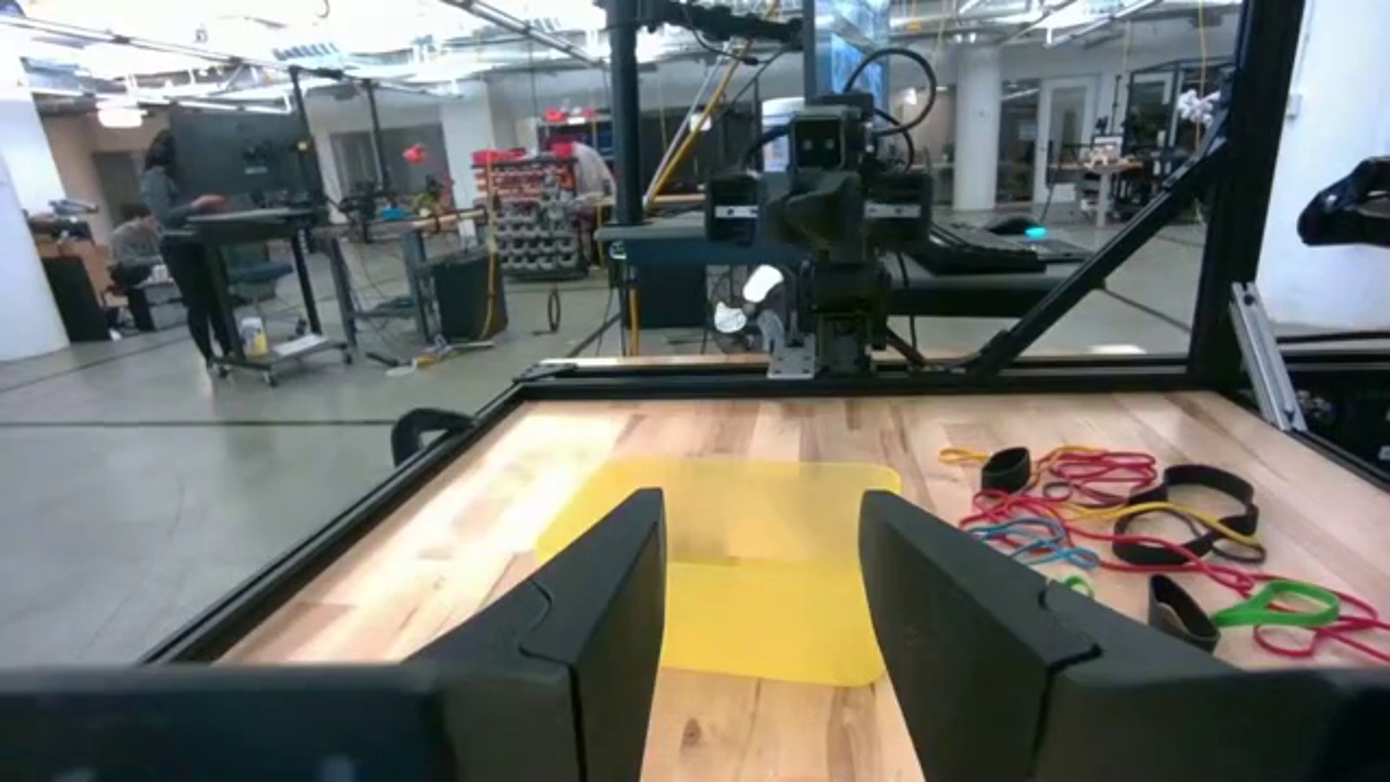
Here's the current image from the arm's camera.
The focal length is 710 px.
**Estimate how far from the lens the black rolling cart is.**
Around 3228mm

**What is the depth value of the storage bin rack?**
Around 4129mm

